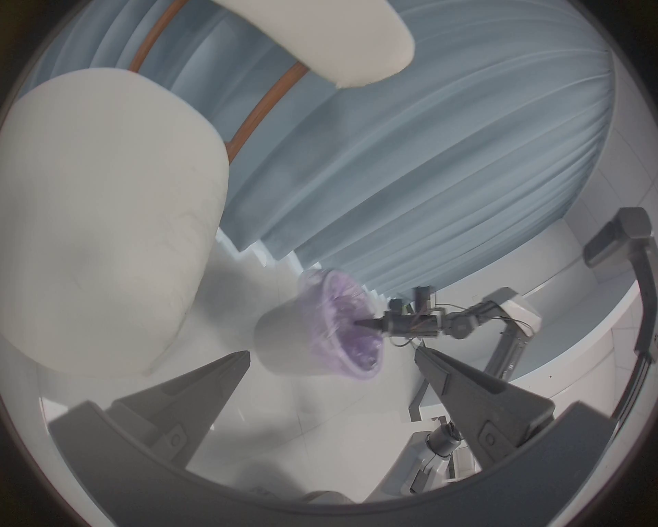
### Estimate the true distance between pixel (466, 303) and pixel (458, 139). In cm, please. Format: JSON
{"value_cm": 233.4}

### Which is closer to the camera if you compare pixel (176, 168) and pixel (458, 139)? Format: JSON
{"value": "pixel (176, 168)"}

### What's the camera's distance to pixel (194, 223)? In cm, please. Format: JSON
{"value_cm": 13.3}

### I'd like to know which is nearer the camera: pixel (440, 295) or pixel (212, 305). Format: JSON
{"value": "pixel (212, 305)"}

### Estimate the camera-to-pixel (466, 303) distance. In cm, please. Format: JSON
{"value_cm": 198.1}

